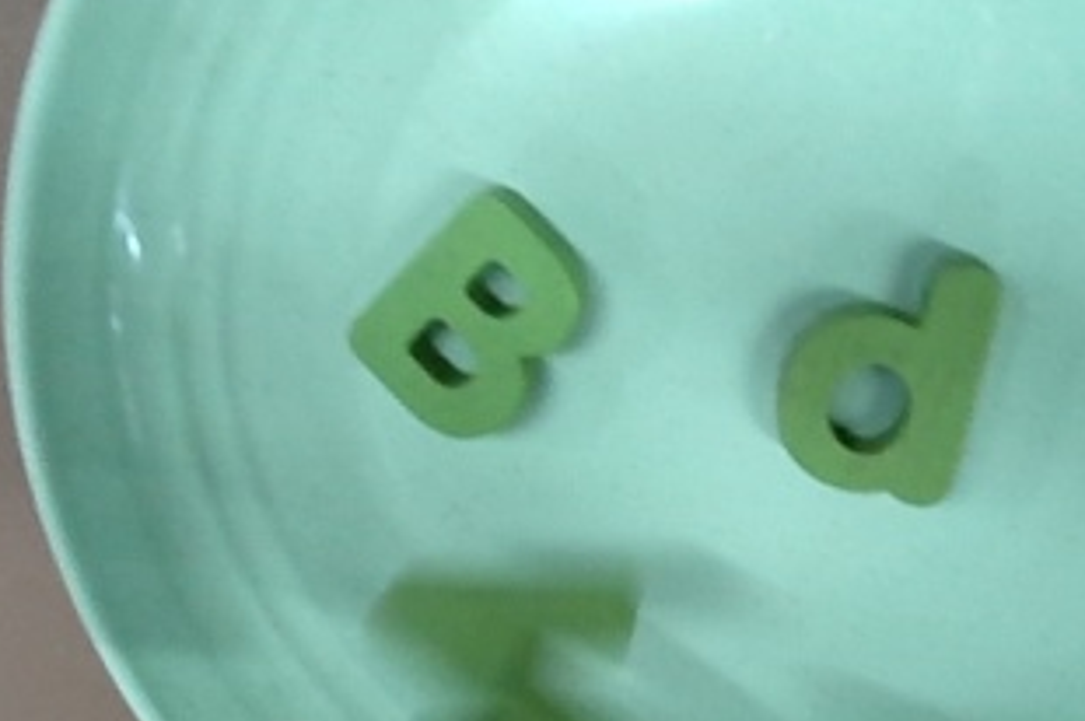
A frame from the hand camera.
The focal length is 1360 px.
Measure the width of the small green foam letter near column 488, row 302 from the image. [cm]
3.2
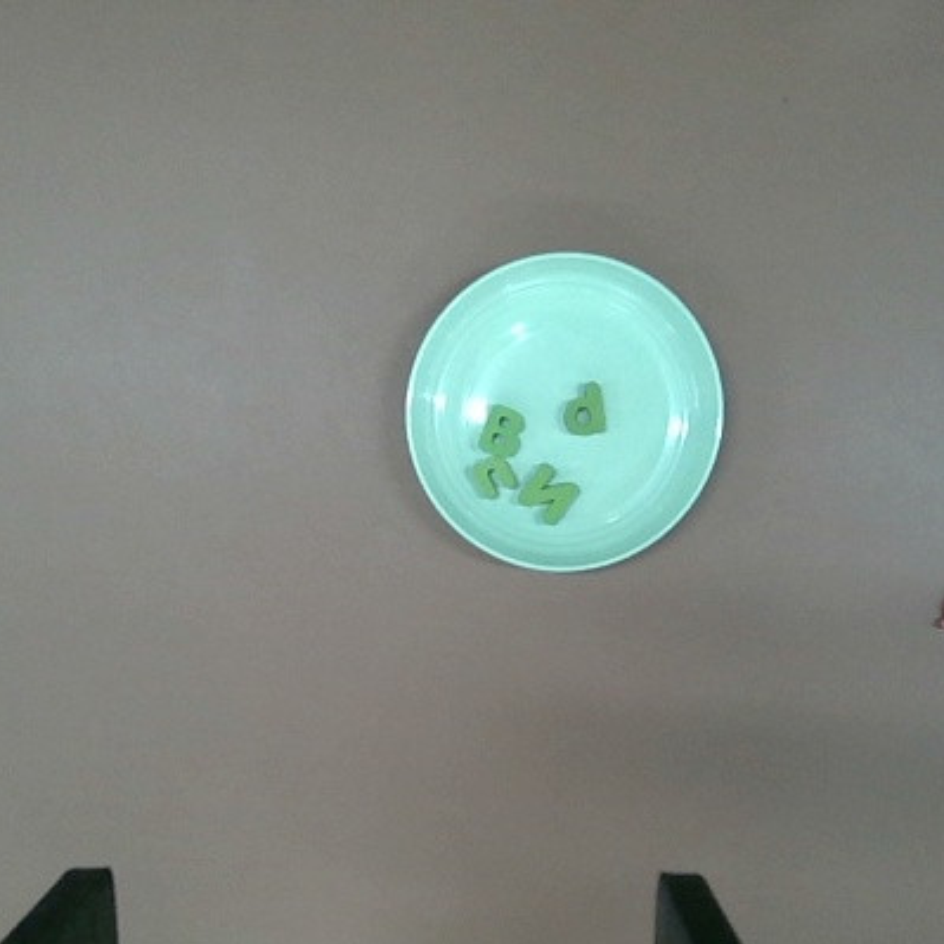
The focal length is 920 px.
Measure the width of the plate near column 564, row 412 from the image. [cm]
19.8
